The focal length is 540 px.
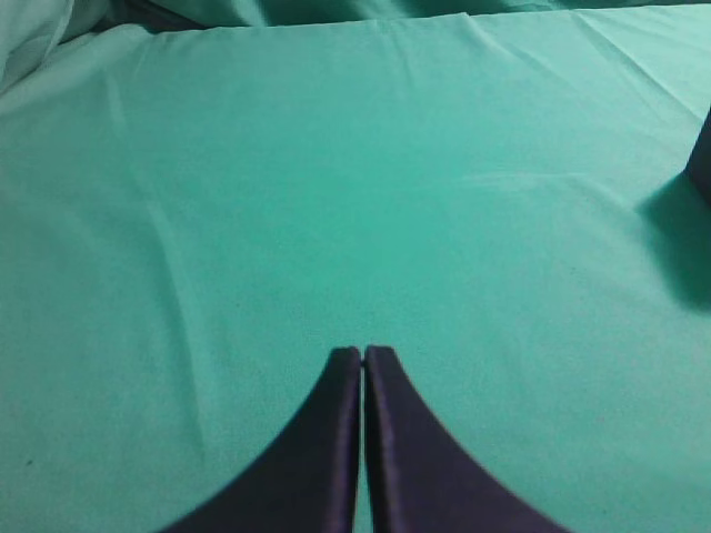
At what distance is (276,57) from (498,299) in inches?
14.47

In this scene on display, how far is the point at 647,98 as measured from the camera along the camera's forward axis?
466 millimetres

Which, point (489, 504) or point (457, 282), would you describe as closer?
point (489, 504)

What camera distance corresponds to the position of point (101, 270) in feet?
1.12

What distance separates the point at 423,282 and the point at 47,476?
8.17 inches

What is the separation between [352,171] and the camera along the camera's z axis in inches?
15.91

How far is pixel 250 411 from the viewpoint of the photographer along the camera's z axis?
0.26m

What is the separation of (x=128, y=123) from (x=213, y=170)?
112 millimetres

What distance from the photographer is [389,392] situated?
95mm

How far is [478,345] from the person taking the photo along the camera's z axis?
0.28m

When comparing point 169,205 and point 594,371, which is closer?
point 594,371

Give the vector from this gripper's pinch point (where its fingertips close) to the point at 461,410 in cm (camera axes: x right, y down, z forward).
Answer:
(4.7, 4.4, 13.4)

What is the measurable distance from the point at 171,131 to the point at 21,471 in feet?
0.94

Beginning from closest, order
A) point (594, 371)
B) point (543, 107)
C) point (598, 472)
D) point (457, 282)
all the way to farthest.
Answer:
point (598, 472), point (594, 371), point (457, 282), point (543, 107)

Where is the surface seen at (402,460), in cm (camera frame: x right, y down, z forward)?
(0.6, 2.9, 7.5)

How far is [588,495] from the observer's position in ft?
0.73

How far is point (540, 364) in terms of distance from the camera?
0.27m

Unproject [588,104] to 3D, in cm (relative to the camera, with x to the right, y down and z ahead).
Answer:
(19.4, -12.0, 46.0)

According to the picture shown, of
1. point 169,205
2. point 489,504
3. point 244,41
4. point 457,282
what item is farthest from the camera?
point 244,41

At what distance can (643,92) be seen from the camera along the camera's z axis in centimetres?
47.3

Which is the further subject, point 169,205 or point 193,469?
point 169,205

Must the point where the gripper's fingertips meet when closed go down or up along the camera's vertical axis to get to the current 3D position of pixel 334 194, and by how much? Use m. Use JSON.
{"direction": "up", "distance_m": 0.069}

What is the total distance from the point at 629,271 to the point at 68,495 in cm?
30.7

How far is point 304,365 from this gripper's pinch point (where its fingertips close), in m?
0.16

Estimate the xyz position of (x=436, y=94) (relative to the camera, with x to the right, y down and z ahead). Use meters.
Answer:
(0.071, -0.135, 0.480)

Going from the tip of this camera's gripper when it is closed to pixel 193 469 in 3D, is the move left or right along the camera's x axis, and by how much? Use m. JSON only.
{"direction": "left", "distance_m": 0.074}

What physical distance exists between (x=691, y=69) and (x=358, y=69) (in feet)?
1.00
